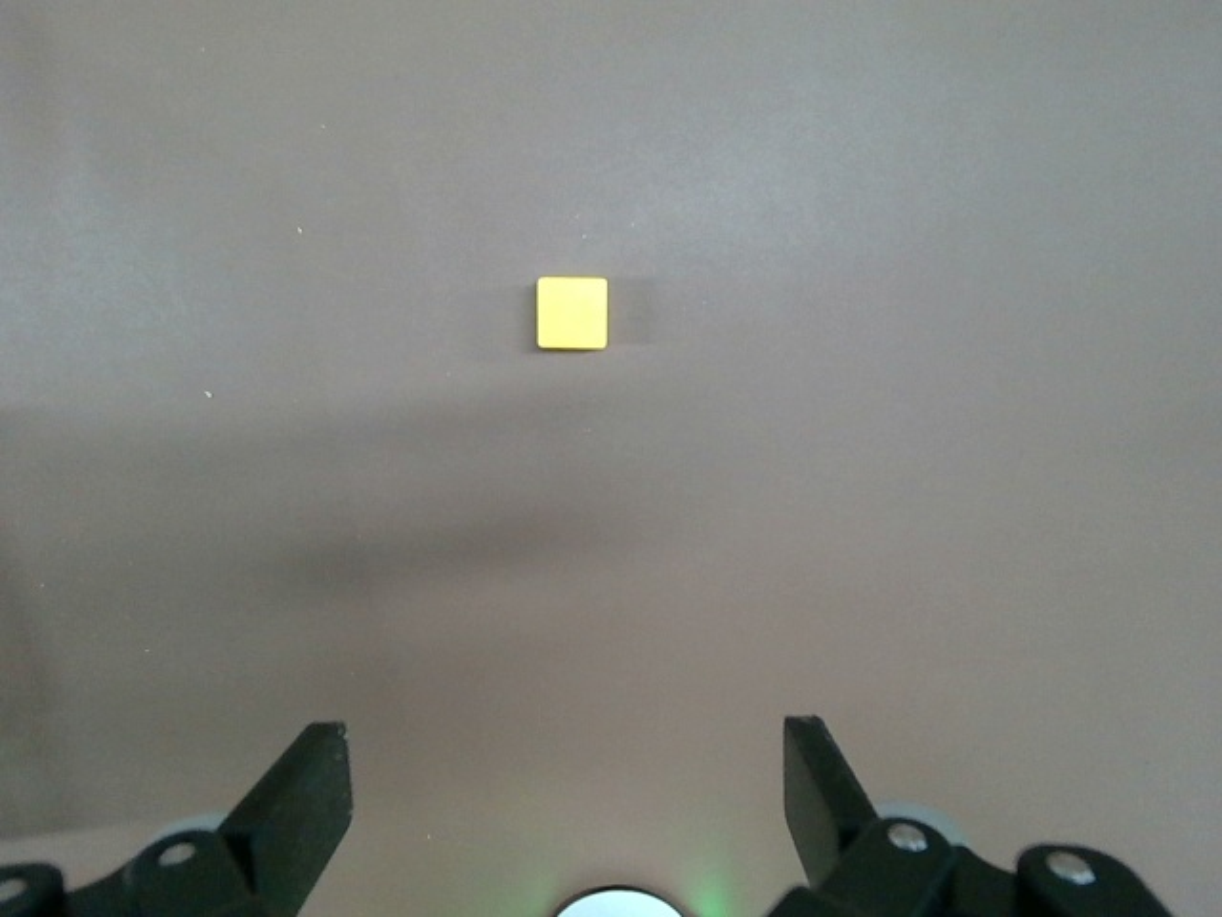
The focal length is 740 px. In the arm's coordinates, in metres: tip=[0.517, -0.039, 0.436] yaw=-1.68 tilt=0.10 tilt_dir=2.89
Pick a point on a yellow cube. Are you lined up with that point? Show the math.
Yellow cube: at (569, 300)
Going straight down, the gripper lands at: (604, 416)
Offset right in the picture ~ -0.024 m
Offset up in the picture ~ 0.091 m
Picture right, in the arm's axes = (cos(yaw), sin(yaw)) = (cos(-1.68), sin(-1.68)) = (-0.109, -0.994)
Picture up, in the arm's axes = (-sin(yaw), cos(yaw)) = (0.994, -0.109)
Move = offset right * picture right + offset up * picture up = -0.024 * (-0.109, -0.994) + 0.091 * (0.994, -0.109) = (0.093, 0.014) m
Target = tip + move = (0.517, -0.039) + (0.093, 0.014) = (0.610, -0.025) m
Distance to move = sqrt(0.093**2 + 0.014**2) = 0.094 m
Lined up (within 0.02 m)? 0.094 >= 0.02, so no
